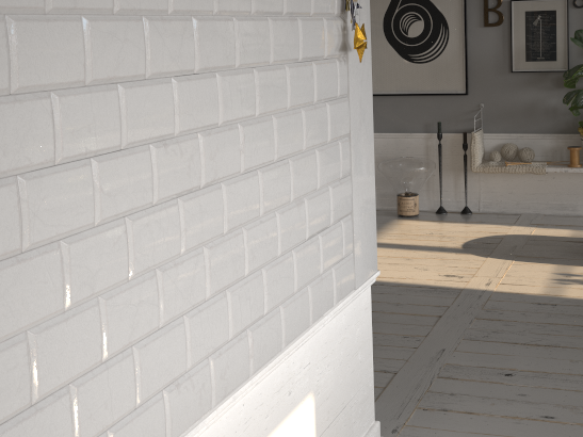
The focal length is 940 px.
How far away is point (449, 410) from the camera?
11.5 feet

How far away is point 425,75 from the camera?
23.0 feet

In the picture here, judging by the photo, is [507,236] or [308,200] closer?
[308,200]

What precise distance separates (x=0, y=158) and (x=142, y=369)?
1.83 feet

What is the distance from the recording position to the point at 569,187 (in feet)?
22.3

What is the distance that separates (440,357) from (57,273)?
274 cm

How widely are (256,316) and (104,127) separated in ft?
2.52

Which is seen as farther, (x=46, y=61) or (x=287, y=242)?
(x=287, y=242)

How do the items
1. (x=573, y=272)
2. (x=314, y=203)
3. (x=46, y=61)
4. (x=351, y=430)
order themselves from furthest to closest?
(x=573, y=272) > (x=351, y=430) > (x=314, y=203) > (x=46, y=61)

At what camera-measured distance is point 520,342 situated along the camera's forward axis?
13.7 feet

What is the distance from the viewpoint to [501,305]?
474 cm

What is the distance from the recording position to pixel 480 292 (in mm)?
4965

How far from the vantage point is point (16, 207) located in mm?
1442

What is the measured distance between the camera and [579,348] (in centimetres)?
407

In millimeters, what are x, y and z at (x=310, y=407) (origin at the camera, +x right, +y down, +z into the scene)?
(56, 523, 2689)

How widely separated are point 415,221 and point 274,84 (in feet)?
15.3

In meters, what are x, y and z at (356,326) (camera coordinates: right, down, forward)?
(0.21, 0.34, 3.04)

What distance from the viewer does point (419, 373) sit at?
3.88 m

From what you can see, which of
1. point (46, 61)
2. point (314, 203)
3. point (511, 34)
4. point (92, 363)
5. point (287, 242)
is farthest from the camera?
point (511, 34)

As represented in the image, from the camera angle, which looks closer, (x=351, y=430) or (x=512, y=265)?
(x=351, y=430)

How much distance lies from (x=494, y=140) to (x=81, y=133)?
5683 mm

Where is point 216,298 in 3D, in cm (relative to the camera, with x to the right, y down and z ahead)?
(-16, 17, 208)

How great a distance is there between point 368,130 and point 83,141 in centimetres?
155
